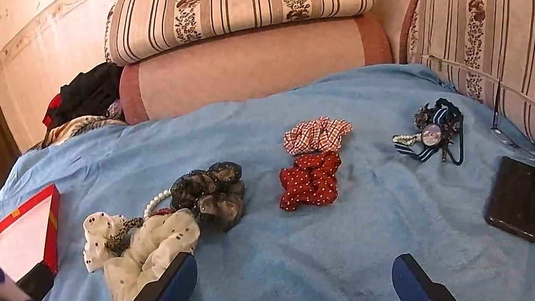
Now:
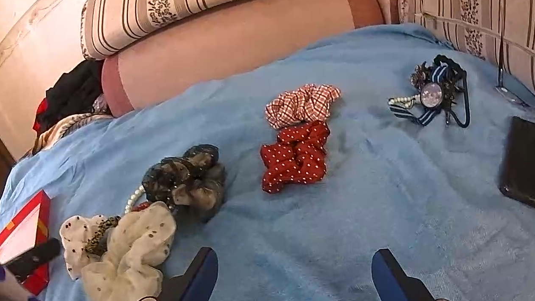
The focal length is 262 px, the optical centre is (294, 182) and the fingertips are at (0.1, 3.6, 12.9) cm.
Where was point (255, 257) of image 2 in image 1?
[272, 264]
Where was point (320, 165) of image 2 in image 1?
[332, 190]
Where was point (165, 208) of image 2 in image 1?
[190, 215]
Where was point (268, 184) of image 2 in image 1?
[286, 202]
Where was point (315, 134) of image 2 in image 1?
[328, 163]
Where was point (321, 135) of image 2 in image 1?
[333, 164]
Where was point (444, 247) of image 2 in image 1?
[433, 264]
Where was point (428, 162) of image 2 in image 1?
[424, 194]
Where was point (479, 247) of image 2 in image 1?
[463, 265]
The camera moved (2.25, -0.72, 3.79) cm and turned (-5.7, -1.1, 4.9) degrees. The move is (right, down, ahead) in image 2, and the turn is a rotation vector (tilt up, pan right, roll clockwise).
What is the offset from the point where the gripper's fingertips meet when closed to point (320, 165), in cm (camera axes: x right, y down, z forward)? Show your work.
Same point in image 1: (332, 190)
Lens distortion: small
Corrected for the turn = (332, 190) rotated by (5.7, 1.1, -4.9) degrees = (337, 160)
Shift in x = 337 - 320 = 17 px
Pixels from centre = 337 - 294 = 43 px
Depth = (focal length · move right - pixels from centre · move ahead) / shift = (262 · 2.25 - 43 · 3.79) / 17 = (589.5 - 162.97) / 17 = 426.53 / 17 = 25.1 cm
Right of the camera = (x - centre x) · depth / focal length = (320 - 294) · 25.1 / 262 = 2.5 cm
Down from the camera = (y - centre y) · depth / focal length = (165 - 182) · 25.1 / 262 = -1.6 cm
Offset = (right, down, depth) - fingertips = (2.5, -1.6, 25.1) - (0.1, 3.6, 12.9) = (2.4, -5.2, 12.2) cm
Is that point where the fingertips would close? no
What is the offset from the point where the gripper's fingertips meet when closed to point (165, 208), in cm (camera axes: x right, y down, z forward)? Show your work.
Same point in image 1: (190, 215)
Lens distortion: too large to triangulate
Depth by eye ≈ 23.7 cm
Right of the camera ≈ -12.8 cm
Down from the camera ≈ 2.6 cm
Offset = (right, down, depth) - fingertips = (-12.8, 2.6, 23.7) - (0.1, 3.6, 12.9) = (-12.9, -1.0, 10.8) cm
Is that point where the fingertips would close? no
